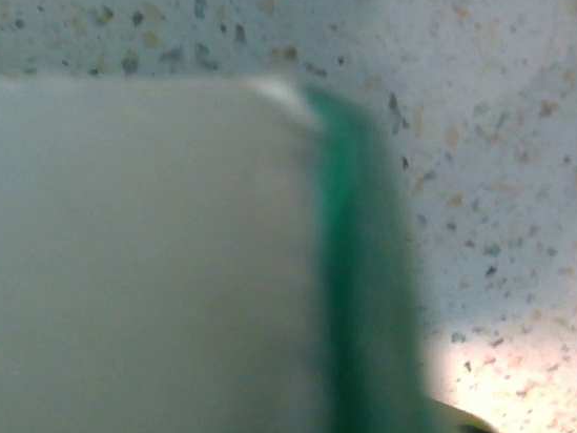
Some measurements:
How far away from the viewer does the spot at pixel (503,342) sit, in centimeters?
It's 10.0 centimeters away.
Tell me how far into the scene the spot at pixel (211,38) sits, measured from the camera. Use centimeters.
Somewhere near 6.2 centimeters.
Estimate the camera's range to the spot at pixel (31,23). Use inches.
I'd estimate 2.4 inches.
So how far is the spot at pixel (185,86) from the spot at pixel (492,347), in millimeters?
approx 92 millimeters
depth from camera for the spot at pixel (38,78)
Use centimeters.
The depth is 6.6 centimeters.
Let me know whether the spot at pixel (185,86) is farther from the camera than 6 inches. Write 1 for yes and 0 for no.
0
